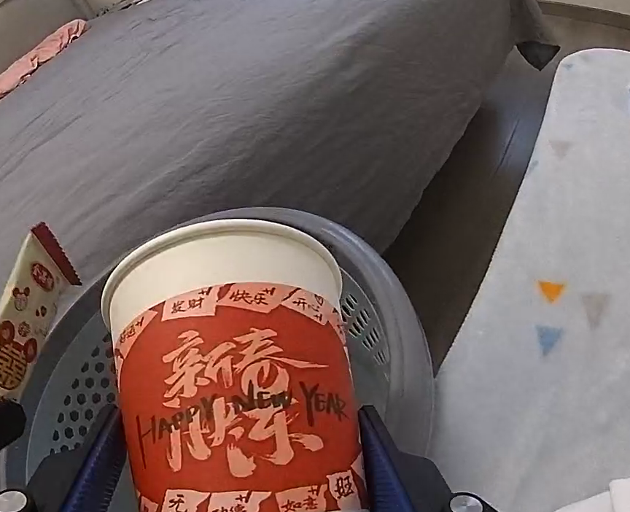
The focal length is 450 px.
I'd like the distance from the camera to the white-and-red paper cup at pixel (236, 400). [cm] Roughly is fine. The white-and-red paper cup at pixel (236, 400) sits about 9 cm away.
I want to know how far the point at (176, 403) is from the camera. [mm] Estimated at 88 mm.
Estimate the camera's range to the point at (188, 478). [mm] The point at (188, 478) sits about 81 mm away.
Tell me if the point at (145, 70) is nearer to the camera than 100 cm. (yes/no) yes
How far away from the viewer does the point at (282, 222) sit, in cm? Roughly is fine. That's 27 cm.
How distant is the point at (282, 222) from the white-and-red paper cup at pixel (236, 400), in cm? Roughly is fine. About 19 cm, straight-line.
